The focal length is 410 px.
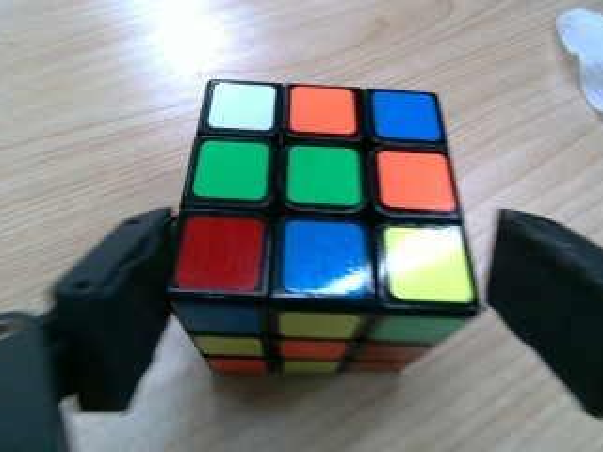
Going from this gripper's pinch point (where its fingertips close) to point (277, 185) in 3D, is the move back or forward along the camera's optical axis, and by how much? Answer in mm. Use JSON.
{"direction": "back", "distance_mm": 38}

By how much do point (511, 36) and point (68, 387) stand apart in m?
0.233

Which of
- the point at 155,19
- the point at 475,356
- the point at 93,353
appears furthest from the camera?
the point at 155,19

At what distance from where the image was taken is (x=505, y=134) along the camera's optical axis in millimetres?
170

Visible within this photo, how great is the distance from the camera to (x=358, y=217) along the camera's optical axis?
72 millimetres

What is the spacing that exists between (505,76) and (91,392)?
20.2 centimetres

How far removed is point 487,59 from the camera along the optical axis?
0.195 metres

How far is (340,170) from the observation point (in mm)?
75

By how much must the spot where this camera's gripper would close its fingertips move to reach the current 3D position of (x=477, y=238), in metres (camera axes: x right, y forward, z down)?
(0.054, 0.033, 0.002)

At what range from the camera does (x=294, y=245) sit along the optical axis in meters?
0.067

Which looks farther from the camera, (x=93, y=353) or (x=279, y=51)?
(x=279, y=51)

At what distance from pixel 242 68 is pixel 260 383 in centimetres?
13.3

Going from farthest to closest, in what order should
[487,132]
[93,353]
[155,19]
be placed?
[155,19] > [487,132] > [93,353]

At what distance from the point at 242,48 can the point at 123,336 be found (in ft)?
0.520

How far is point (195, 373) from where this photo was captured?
11.6cm

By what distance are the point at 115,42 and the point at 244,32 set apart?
0.195ft

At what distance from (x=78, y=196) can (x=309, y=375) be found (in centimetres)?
10.1

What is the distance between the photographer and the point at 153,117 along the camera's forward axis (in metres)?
0.164

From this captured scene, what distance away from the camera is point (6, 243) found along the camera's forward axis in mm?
132

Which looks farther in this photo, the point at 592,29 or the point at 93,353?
the point at 592,29

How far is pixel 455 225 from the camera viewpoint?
0.070 m

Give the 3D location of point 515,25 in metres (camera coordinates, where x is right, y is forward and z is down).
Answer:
(0.109, 0.210, -0.102)

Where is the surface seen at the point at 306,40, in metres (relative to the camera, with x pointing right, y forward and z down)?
(0.002, 0.194, -0.088)

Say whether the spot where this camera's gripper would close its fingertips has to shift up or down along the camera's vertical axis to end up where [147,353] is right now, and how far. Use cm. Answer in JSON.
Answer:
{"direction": "down", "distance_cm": 2.1}

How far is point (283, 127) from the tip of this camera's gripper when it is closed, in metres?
0.040

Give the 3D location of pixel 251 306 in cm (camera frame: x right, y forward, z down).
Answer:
(-0.8, 6.3, 1.2)

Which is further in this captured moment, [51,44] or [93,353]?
[51,44]
